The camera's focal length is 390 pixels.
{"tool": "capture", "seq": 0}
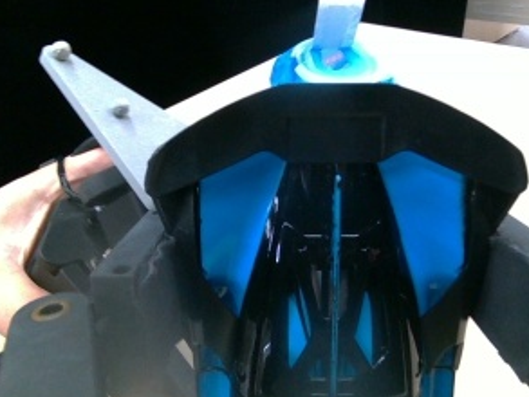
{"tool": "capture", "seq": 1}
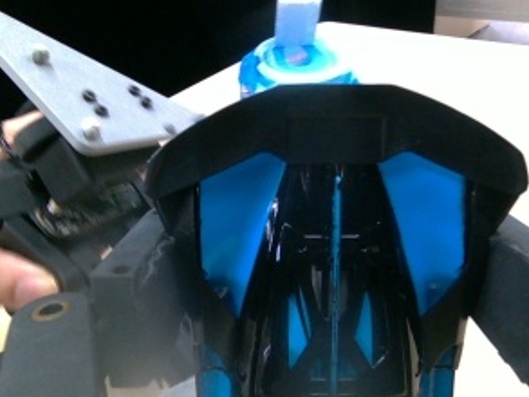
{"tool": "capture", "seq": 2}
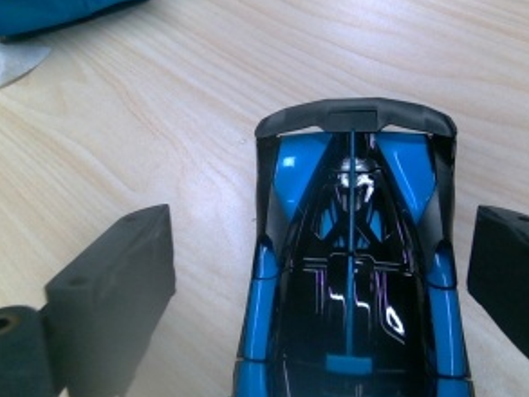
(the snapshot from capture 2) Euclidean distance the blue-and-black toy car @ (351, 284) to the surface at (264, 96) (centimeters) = 12
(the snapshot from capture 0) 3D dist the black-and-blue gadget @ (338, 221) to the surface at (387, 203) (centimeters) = 1
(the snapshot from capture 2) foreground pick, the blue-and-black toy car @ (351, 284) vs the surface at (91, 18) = blue-and-black toy car @ (351, 284)
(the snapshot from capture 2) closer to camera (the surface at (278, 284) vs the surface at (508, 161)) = surface at (278, 284)
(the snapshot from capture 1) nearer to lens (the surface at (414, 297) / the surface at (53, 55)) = surface at (414, 297)
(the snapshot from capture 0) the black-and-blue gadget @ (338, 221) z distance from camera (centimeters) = 7
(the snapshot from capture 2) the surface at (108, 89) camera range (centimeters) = 22
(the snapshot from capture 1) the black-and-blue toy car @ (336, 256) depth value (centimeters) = 7
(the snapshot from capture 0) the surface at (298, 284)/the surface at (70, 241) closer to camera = surface at (298, 284)
